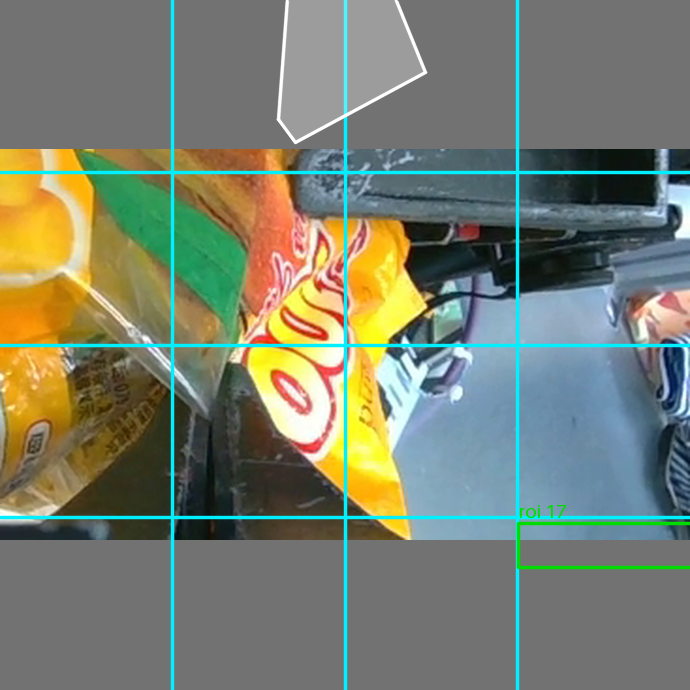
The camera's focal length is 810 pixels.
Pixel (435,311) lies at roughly 51.6 cm from the camera.
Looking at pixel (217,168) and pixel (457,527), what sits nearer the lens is pixel (217,168).
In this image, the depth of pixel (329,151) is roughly 16.9 cm.
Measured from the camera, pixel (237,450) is 10.0 cm away.
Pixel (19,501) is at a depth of 11.9 cm.
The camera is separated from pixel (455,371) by 52.8 cm.
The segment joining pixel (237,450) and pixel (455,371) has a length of 43.5 cm.
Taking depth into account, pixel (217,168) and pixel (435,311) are 38.3 cm apart.
